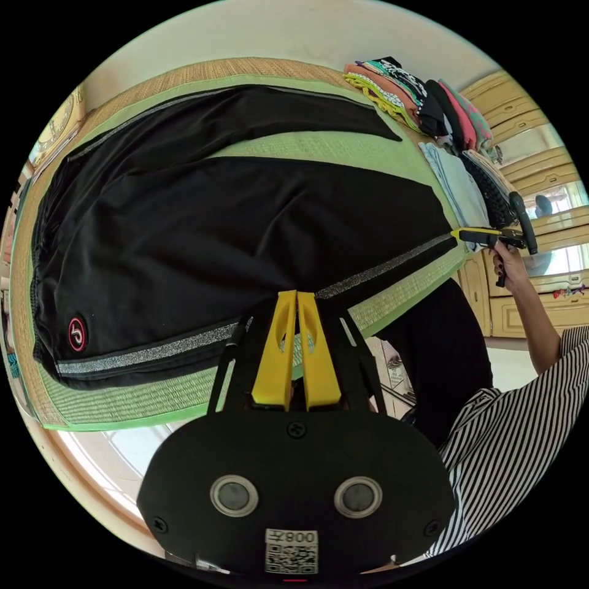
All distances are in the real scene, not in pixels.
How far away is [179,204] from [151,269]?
0.102 metres

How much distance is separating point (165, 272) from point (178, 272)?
1.9cm

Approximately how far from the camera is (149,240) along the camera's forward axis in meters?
0.179

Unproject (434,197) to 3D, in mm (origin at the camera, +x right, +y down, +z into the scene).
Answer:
(428, -324, 380)

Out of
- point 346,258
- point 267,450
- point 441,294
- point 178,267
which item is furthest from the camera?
point 441,294

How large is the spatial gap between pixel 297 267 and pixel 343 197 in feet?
0.534

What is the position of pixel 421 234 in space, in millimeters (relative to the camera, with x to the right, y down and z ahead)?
(297, -160, 335)

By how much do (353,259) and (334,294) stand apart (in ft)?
0.230

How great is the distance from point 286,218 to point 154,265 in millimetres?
199

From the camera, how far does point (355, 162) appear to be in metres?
0.308

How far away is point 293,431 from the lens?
0.050 meters

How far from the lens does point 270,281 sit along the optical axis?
0.226 m

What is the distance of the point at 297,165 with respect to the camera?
0.821 ft

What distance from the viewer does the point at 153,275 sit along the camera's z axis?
0.180 meters

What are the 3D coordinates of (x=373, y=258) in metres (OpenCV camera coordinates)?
(0.133, -0.074, 0.281)

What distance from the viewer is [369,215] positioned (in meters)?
0.287

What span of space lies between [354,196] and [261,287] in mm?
243

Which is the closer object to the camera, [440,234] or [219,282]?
[219,282]

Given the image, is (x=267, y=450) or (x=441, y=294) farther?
(x=441, y=294)

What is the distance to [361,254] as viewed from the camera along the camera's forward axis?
273mm

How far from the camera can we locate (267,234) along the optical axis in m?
0.230

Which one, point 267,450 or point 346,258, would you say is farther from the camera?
point 346,258

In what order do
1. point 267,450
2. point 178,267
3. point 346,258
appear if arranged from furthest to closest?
point 346,258, point 178,267, point 267,450
